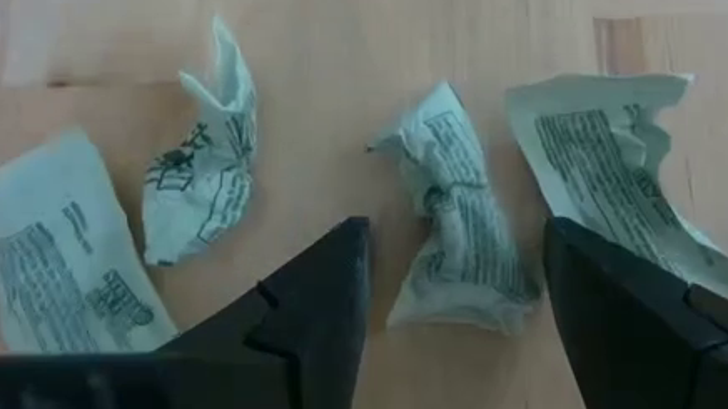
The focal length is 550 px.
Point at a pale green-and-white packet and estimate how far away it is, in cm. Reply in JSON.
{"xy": [471, 284], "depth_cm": 10.4}
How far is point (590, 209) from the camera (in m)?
0.11
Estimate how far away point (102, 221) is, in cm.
10.5
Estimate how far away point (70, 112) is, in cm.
11.4
